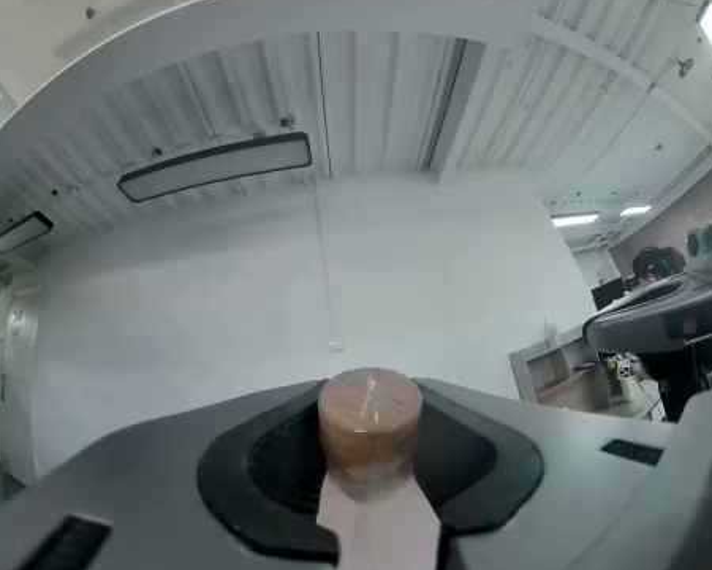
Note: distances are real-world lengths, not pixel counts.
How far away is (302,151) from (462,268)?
3.988ft

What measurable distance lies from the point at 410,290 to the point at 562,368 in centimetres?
113.7

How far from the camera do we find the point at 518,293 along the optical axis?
4.703 ft

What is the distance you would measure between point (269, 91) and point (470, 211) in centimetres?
160.8

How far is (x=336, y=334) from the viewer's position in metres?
1.337

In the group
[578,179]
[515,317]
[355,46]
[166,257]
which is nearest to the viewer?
[355,46]

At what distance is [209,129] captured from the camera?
117.5 cm

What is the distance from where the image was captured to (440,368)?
128.4 cm

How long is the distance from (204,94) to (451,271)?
1851mm

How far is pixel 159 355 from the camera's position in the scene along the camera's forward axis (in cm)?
129.3

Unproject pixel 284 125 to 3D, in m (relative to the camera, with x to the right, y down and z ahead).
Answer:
(-0.461, -0.981, 1.268)

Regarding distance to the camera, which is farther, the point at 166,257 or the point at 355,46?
the point at 166,257

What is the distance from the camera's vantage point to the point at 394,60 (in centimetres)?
98.4

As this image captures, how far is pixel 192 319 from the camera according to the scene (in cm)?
138.5

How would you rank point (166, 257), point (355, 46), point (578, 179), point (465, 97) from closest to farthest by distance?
1. point (355, 46)
2. point (465, 97)
3. point (166, 257)
4. point (578, 179)

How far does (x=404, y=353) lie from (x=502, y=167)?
6.462ft

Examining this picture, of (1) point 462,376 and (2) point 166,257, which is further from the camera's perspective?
(2) point 166,257

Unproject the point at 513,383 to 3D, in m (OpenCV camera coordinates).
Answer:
(0.929, 0.613, 1.231)

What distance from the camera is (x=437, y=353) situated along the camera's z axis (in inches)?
51.70

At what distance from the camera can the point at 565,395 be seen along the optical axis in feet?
3.780

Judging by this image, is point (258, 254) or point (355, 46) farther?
point (258, 254)

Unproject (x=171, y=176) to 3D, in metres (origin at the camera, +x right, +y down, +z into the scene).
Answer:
(-1.022, -0.569, 1.049)

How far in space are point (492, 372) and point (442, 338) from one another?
0.377 meters
